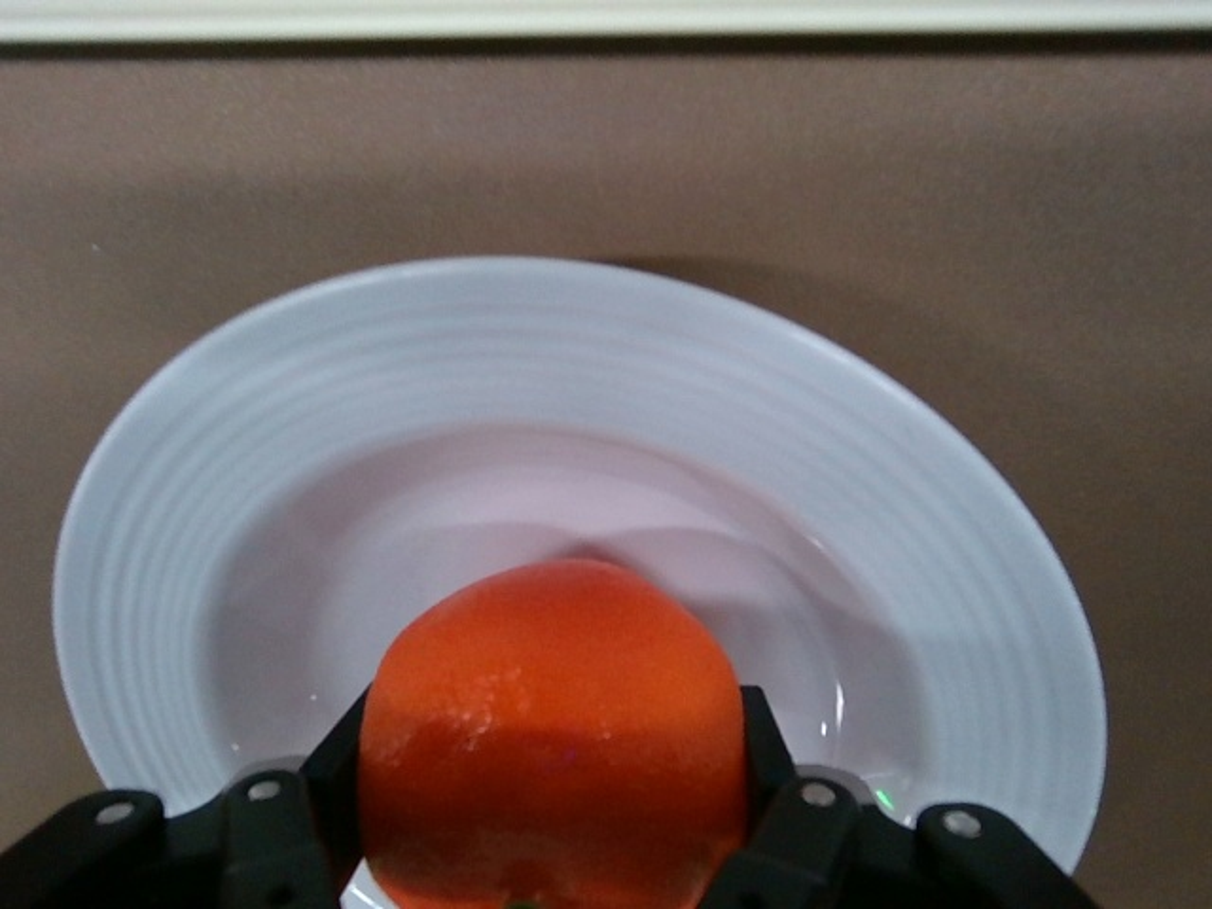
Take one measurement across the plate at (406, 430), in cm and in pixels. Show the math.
Actual size ≈ 18.7 cm
Opposite edges: (66, 517), (1068, 580)
Size in the image = √((1068 - 66)² + (580 - 517)²) = 1004 px
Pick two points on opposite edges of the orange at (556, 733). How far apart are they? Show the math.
Actual size ≈ 6.4 cm
Opposite edges: (362, 733), (741, 733)
Size in the image = 741 - 362 = 379 px
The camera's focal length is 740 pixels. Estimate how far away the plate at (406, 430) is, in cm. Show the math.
Depth = focal length · actual size / size in the image = 740 · 18.7 / 1004 = 13.8 cm
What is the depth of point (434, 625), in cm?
12.9
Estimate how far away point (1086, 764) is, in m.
0.137
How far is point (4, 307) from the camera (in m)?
0.165
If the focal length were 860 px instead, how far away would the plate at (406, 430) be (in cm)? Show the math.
Depth = focal length · actual size / size in the image = 860 · 18.7 / 1004 = 16.0 cm
